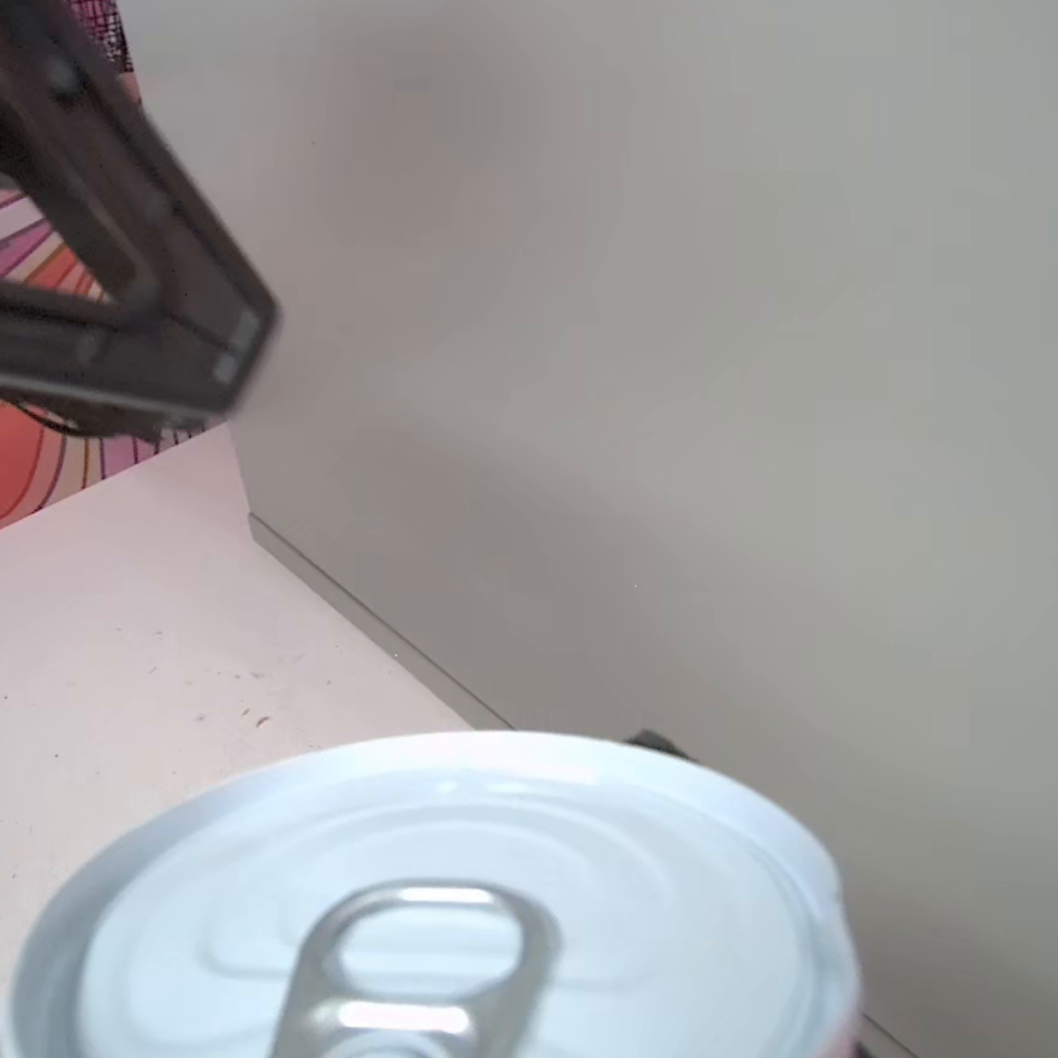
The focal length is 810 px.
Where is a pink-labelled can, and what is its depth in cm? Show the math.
Position in the image: (425, 1036)
Endpoints: (3, 1018), (855, 1018)
Size in the image = 855 - 3 = 852 px
Real size ≈ 7.0 cm
Depth = focal length * real size / size in the image = 810 * 7.0 / 852 = 6.7 cm
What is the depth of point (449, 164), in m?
0.257
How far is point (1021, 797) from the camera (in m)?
0.198
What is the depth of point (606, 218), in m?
0.219
